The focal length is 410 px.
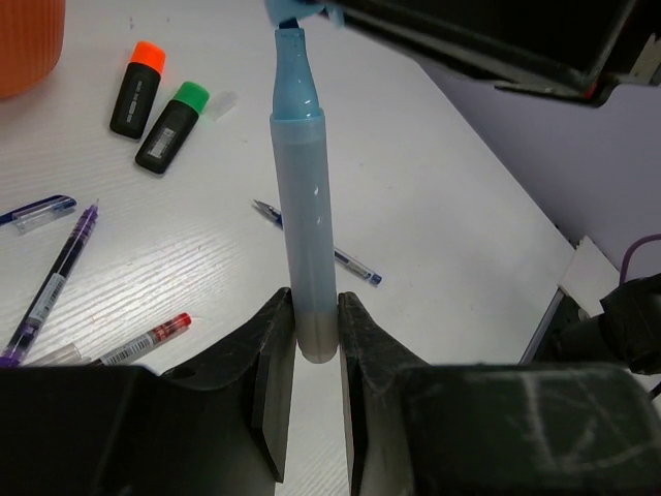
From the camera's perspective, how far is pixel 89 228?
0.266m

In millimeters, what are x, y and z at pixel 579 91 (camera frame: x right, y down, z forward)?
(55, -36, 89)

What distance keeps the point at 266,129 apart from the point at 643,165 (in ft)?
1.857

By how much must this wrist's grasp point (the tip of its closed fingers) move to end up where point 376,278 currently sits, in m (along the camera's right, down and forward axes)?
(0.046, 0.007, 0.232)

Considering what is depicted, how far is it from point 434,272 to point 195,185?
25.7cm

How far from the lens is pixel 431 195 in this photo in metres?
0.510

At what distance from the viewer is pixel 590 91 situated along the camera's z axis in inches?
3.61

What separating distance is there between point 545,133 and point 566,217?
149 mm

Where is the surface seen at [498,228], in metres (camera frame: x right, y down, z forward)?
(0.227, -0.035, 0.556)

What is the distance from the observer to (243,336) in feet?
0.317

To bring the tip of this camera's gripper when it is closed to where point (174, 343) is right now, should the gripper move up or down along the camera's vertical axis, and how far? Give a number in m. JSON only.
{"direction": "down", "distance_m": 0.042}

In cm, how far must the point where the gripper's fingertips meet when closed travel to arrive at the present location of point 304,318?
3.7

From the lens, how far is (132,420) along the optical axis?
32 mm

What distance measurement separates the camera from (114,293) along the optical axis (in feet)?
0.851

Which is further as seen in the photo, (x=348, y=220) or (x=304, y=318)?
(x=348, y=220)

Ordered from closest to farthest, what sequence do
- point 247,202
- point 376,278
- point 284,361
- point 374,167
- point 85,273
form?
point 284,361, point 85,273, point 247,202, point 376,278, point 374,167

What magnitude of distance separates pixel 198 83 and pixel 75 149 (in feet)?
0.481

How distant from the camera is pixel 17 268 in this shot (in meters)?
0.238

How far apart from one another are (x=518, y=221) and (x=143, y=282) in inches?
20.68

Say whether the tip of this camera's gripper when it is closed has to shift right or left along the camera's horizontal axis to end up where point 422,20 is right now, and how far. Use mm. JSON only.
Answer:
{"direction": "right", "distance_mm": 25}

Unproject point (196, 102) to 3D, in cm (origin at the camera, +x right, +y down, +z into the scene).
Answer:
(-12.2, -13.4, 35.8)

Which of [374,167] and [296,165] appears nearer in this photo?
[296,165]

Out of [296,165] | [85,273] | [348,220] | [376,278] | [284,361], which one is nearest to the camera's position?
[284,361]

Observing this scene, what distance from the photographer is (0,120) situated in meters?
0.277

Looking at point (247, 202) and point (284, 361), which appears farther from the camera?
point (247, 202)

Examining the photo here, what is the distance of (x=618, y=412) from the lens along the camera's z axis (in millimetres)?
34

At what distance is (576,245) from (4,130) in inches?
30.11
